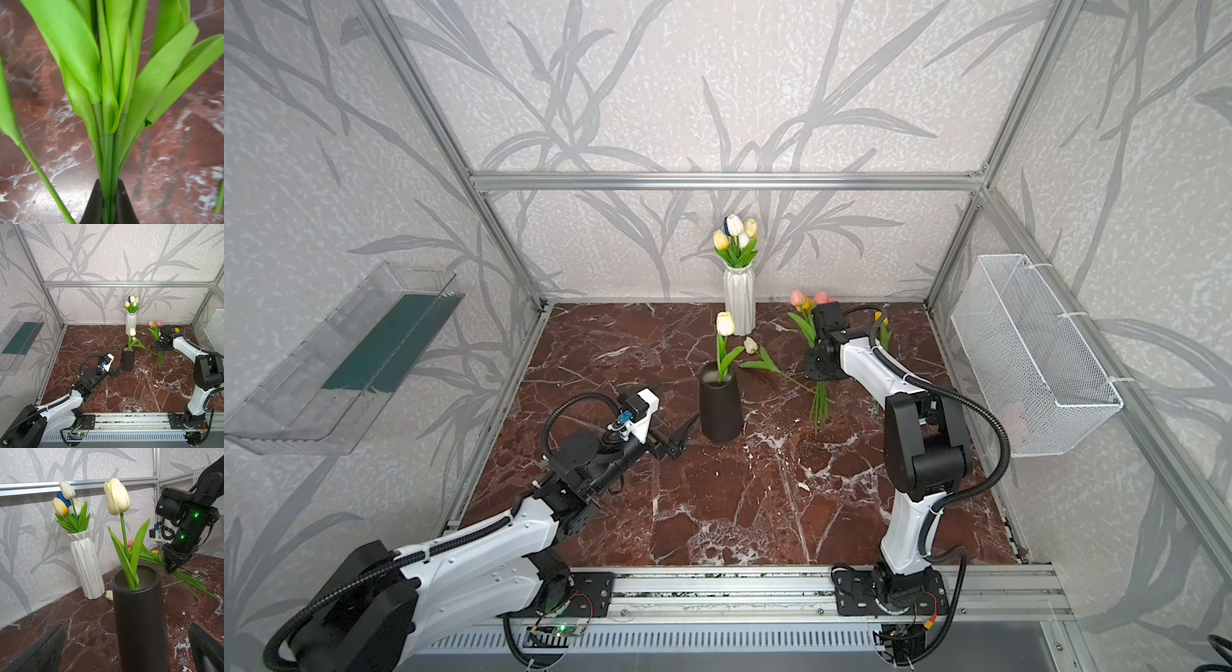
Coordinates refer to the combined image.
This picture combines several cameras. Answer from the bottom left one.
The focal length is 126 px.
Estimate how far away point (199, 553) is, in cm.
74.0
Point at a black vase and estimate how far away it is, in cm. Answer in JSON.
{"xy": [139, 612], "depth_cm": 15.9}
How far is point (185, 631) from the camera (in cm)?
32.5
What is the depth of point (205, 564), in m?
0.583
